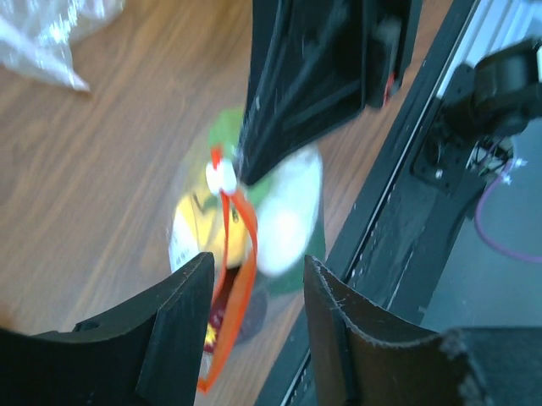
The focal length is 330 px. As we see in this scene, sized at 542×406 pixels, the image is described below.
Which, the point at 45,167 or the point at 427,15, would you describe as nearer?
the point at 45,167

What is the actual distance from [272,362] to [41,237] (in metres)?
0.30

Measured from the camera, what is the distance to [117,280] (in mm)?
369

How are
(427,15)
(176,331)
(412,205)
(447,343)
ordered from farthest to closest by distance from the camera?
(427,15), (412,205), (176,331), (447,343)

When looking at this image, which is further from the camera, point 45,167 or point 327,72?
point 45,167

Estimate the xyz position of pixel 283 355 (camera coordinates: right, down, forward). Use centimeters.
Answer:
(0.8, 17.8, 39.1)

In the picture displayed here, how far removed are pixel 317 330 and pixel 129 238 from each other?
1.085 feet

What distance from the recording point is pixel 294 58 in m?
0.14

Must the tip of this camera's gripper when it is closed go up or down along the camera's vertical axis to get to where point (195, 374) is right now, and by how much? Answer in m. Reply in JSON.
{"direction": "down", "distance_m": 0.033}

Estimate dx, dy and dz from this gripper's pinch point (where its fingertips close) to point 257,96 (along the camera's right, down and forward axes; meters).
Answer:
(-0.001, -0.076, 0.008)

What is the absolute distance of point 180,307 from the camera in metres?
0.09

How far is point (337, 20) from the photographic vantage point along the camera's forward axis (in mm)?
134

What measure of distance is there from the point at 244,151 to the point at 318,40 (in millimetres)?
63

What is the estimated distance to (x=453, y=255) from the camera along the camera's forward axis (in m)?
0.44

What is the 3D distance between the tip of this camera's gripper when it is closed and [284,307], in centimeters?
27.0

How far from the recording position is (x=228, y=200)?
17.3cm

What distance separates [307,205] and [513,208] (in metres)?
0.39

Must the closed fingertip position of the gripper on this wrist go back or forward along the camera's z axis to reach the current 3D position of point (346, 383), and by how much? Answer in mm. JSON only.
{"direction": "back", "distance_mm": 85}

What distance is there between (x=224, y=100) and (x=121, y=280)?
250 mm

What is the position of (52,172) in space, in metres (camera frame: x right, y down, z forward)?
(-0.256, -0.038, 0.372)

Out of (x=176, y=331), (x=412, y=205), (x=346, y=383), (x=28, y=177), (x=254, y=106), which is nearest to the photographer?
(x=346, y=383)

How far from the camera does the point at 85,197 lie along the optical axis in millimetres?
375

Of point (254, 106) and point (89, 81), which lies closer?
point (254, 106)

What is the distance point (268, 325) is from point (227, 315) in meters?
0.18

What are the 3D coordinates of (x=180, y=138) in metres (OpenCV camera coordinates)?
(-0.117, -0.083, 0.404)

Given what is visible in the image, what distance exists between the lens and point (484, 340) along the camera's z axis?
0.108 ft

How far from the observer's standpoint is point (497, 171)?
1.549 feet
